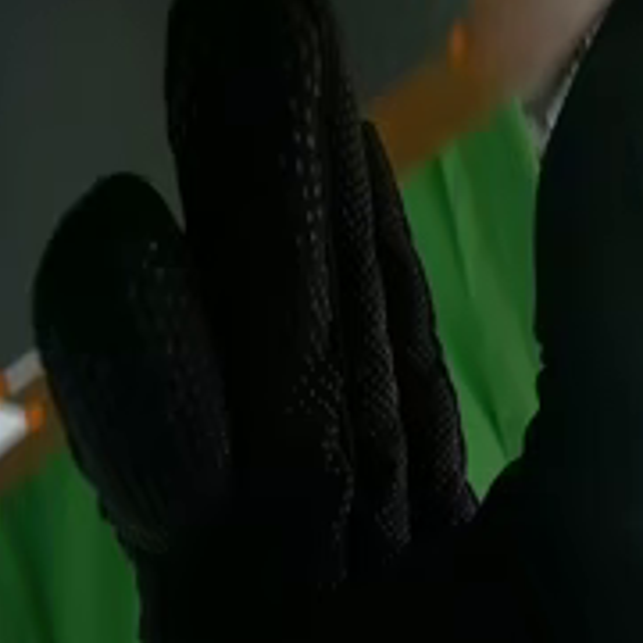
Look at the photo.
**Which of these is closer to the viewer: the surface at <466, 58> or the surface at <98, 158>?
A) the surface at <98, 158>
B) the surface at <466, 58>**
A

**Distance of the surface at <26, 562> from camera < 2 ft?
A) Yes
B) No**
B

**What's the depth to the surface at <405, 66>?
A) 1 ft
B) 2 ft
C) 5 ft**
A

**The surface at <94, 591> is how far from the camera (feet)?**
4 ft

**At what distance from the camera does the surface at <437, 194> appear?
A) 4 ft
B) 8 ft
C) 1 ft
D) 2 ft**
A

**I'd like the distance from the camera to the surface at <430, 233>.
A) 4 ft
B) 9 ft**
A

